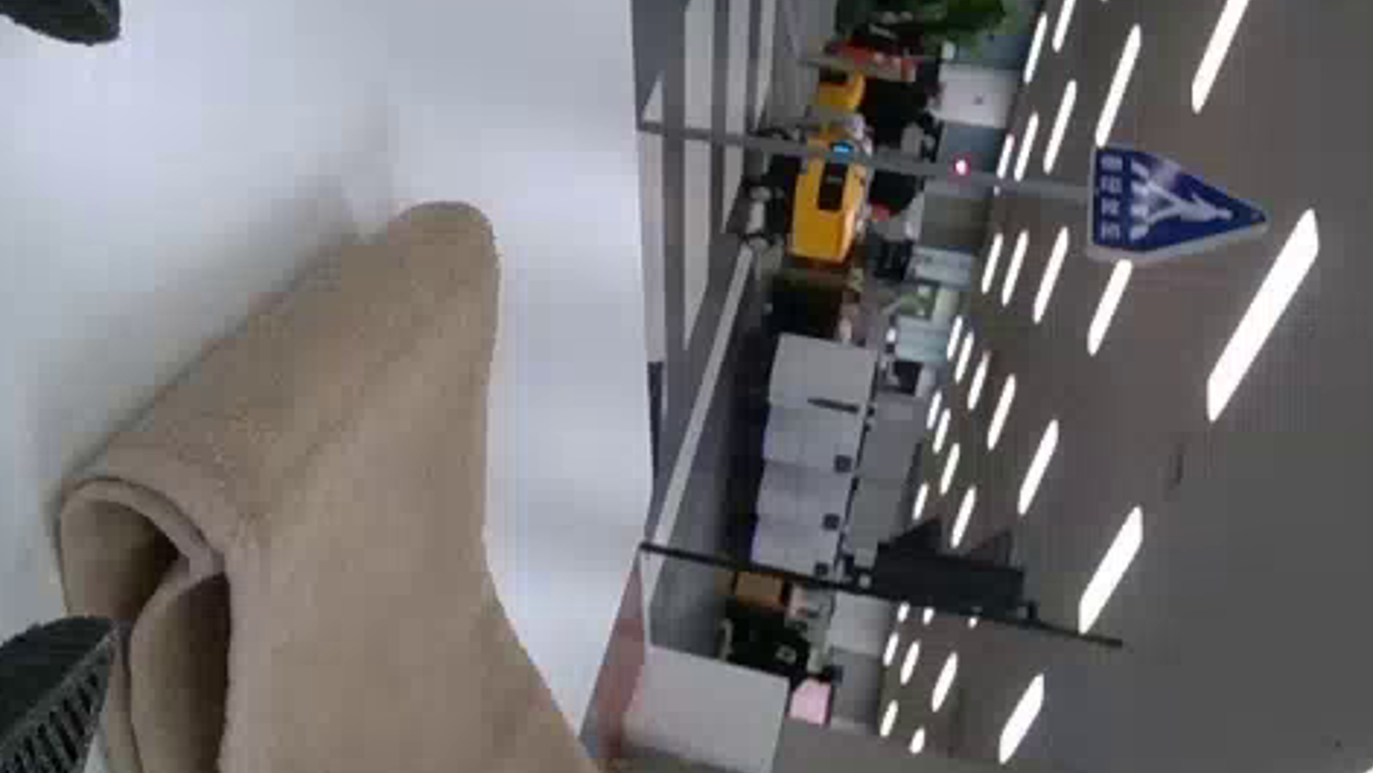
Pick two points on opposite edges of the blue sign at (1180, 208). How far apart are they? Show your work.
Real span: about 47.6 cm
Edges: (1088, 201), (1262, 215)
Span in pixels = sqrt((1262 - 1088)^2 + (215 - 201)^2) = 175 px
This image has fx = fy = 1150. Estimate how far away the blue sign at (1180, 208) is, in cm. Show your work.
Depth = focal length * real span / span in pixels = 1150 * 47.6 / 175 = 312.8 cm
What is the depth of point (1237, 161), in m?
6.011
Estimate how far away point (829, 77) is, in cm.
900.8
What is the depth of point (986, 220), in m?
9.393
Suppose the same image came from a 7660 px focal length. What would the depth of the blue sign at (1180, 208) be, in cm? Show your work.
Depth = focal length * real span / span in pixels = 7660 * 47.6 / 175 = 2083.5 cm
